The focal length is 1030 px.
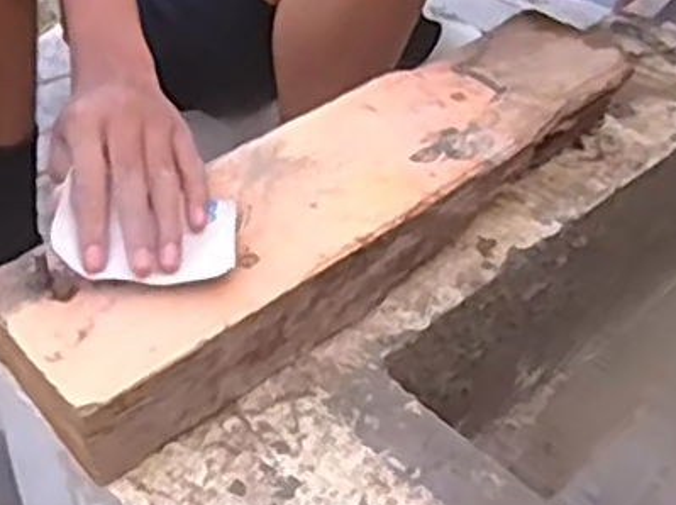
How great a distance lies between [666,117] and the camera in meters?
0.822

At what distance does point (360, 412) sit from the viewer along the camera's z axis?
576 millimetres

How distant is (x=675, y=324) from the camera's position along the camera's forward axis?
0.939m

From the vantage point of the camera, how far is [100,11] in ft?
2.223

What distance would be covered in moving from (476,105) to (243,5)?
0.349m

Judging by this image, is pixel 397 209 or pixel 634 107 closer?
pixel 397 209

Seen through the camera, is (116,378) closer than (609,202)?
Yes

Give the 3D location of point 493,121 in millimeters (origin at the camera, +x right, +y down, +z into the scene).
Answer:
(105, -88, 692)

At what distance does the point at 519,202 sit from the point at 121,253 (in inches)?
12.15

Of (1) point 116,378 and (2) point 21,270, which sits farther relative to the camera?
(2) point 21,270

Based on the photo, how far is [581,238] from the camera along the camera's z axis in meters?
0.747

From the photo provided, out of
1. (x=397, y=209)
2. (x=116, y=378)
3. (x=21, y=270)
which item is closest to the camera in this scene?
(x=116, y=378)

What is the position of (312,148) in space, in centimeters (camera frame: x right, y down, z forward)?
(-1.6, -6.7, 65.9)

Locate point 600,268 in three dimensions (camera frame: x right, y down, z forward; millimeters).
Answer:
(203, 12, 804)

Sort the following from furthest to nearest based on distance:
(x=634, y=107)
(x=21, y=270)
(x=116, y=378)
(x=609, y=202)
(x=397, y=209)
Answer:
1. (x=634, y=107)
2. (x=609, y=202)
3. (x=397, y=209)
4. (x=21, y=270)
5. (x=116, y=378)

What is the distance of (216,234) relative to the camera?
22.55 inches

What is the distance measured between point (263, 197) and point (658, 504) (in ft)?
1.314

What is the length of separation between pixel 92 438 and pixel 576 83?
42.4 centimetres

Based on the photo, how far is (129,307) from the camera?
0.543 metres

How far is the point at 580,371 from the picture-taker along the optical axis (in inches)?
35.81

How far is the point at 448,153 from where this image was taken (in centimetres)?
66.4

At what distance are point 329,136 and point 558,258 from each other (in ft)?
0.627

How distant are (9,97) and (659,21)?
58.1 cm
